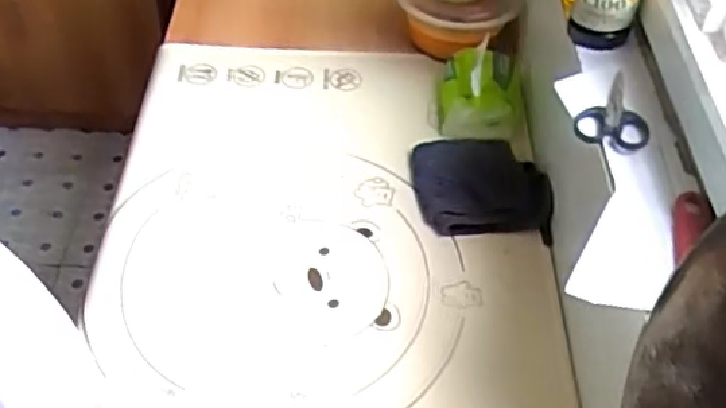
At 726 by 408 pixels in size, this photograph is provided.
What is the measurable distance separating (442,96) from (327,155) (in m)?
0.164

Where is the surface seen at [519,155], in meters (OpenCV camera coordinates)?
(0.188, -0.058, 0.965)

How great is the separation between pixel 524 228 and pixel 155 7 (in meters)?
1.095

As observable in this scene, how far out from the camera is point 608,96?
2.582ft

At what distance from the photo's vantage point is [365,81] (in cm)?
104.1

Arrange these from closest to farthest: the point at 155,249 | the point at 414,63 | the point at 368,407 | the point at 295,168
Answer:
the point at 368,407, the point at 155,249, the point at 295,168, the point at 414,63

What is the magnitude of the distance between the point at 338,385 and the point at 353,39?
62.8cm

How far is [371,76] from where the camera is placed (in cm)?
104.4

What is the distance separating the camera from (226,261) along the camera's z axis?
86.0 centimetres

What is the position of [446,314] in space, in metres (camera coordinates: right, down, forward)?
(0.086, 0.114, 0.817)

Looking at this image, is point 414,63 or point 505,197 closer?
point 505,197

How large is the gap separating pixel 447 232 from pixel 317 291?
167mm

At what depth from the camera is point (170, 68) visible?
3.531 feet

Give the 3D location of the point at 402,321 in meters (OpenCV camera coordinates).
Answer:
(0.040, 0.121, 0.812)

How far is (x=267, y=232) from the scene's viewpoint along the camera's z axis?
0.884 meters

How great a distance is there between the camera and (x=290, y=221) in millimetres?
895

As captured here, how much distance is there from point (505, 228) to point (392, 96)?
0.798ft

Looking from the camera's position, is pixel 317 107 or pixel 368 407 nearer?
pixel 368 407

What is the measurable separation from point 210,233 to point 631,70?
1.548 ft

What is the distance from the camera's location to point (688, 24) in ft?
2.452

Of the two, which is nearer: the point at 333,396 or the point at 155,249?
the point at 333,396

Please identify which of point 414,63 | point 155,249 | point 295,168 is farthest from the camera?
point 414,63

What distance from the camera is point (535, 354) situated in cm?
75.5
